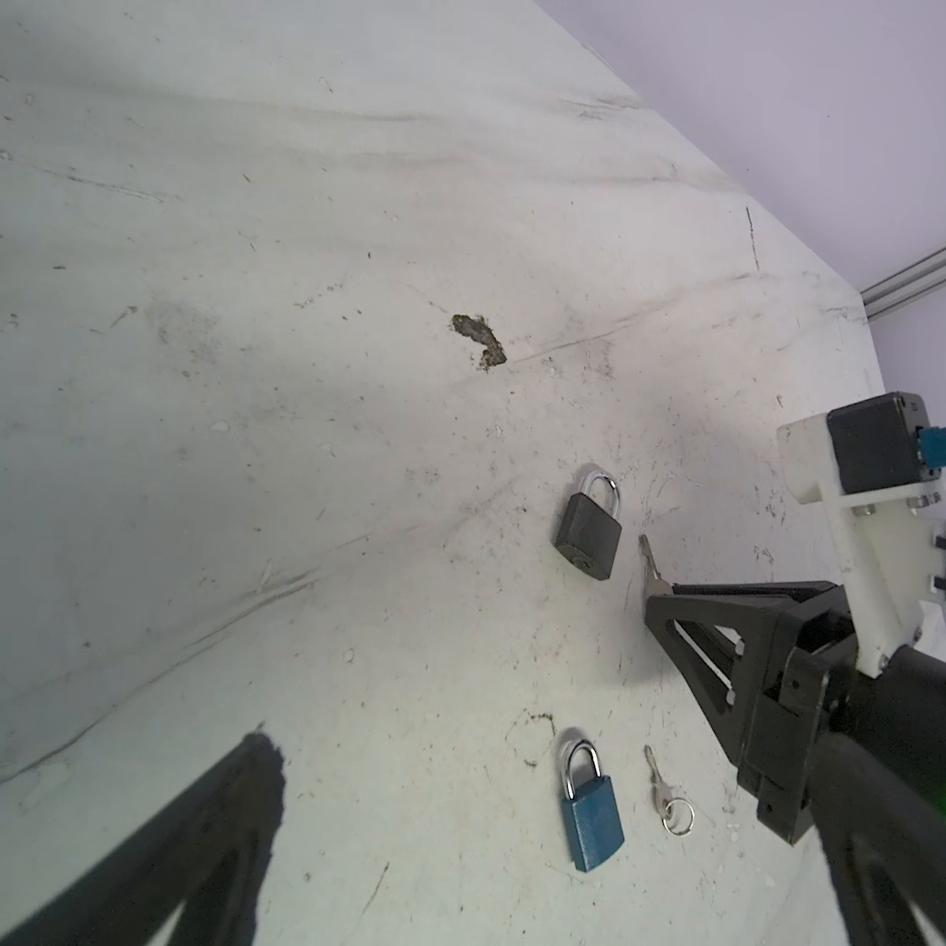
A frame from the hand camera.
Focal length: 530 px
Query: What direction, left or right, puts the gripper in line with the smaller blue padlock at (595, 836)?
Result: right
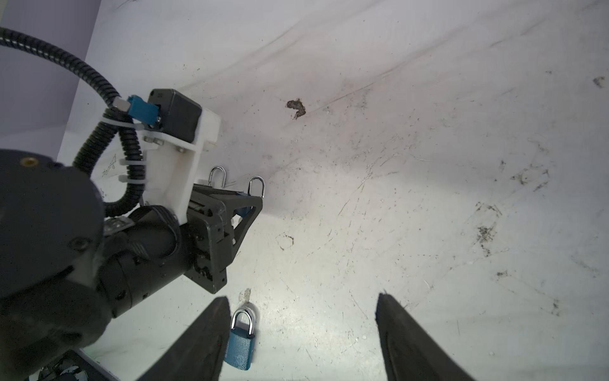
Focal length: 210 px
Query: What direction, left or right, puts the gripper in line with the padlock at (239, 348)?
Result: left
